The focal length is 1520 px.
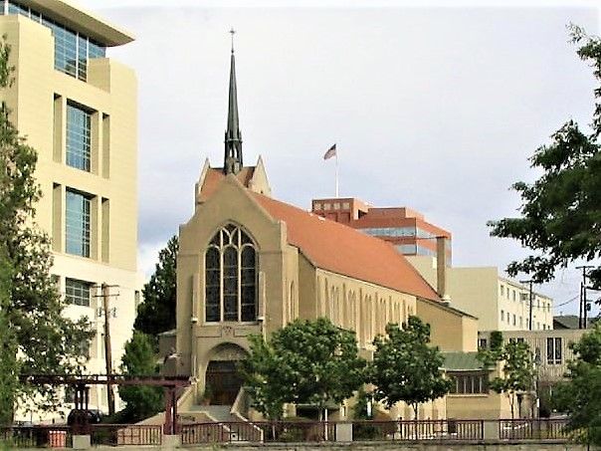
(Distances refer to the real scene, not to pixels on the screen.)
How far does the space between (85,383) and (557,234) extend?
38.6 m

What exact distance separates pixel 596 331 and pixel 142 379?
84.4 ft

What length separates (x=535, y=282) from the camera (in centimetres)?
3128

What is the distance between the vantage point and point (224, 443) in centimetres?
6138

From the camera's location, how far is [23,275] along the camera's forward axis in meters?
60.5

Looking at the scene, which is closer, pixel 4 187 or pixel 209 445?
pixel 4 187

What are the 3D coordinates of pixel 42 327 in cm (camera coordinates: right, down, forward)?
(-1018, 400, 5991)

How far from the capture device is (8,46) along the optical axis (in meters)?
46.9

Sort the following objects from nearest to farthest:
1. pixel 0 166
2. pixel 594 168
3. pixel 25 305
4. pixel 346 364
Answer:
1. pixel 594 168
2. pixel 0 166
3. pixel 25 305
4. pixel 346 364

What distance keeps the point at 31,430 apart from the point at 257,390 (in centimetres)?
1833

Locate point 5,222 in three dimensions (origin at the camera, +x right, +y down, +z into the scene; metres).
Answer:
(-10.74, -0.11, 55.31)

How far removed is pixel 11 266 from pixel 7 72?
577 cm

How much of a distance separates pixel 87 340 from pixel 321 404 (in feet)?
55.0

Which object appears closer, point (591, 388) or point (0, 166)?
point (591, 388)

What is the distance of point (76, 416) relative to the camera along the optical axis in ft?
215

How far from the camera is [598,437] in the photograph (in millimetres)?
29266

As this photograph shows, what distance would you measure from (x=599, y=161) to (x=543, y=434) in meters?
33.1

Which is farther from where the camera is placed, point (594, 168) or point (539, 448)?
point (539, 448)

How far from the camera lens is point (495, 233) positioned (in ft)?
102

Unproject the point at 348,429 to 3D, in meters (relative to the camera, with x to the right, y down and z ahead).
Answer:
(1.92, 8.10, 60.38)

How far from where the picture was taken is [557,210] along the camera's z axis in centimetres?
2869

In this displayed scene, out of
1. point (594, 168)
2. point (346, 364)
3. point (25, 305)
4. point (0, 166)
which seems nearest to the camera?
point (594, 168)

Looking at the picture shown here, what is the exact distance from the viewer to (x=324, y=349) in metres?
77.9
